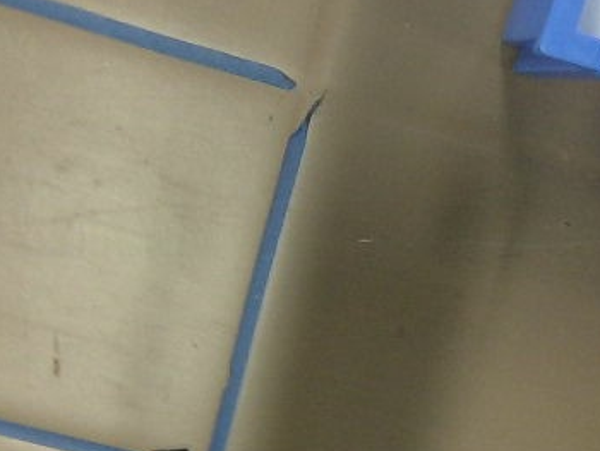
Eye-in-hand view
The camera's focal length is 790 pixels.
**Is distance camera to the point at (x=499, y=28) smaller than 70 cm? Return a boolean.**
true

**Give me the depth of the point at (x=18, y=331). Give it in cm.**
47.8 cm

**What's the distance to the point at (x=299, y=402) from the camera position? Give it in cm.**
47.3 cm

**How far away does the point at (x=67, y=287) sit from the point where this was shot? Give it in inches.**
18.6 in

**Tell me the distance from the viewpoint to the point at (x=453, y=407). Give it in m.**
0.468 m

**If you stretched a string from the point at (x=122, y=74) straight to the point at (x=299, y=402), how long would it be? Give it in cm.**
21.5 cm

